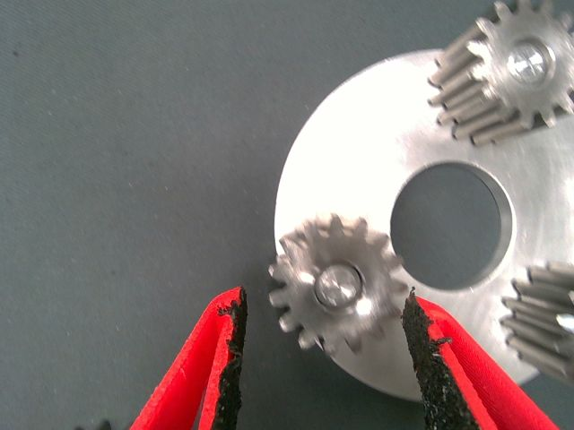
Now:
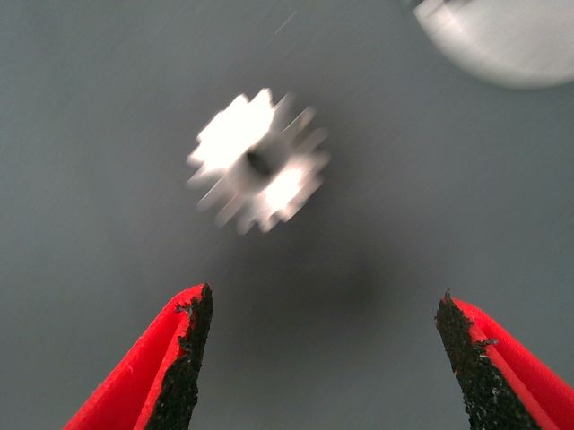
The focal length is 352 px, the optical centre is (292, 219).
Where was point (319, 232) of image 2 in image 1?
out of view
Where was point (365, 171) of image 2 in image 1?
out of view
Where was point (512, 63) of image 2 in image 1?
[404, 388]
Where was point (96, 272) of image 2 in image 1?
out of view
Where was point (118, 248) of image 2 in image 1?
out of view
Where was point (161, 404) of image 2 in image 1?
on the gripper
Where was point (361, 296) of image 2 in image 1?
out of view
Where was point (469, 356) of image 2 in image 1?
on the gripper
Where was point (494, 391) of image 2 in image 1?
on the gripper
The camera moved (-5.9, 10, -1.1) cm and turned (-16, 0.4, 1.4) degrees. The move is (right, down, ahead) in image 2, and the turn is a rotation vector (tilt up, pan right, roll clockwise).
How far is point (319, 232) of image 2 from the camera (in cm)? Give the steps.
Same point in image 1: out of view, so can't triangulate
Depth by eye ≈ 18.1 cm
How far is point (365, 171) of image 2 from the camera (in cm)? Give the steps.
Same point in image 1: out of view, so can't triangulate
Depth by eye ≈ 17.5 cm
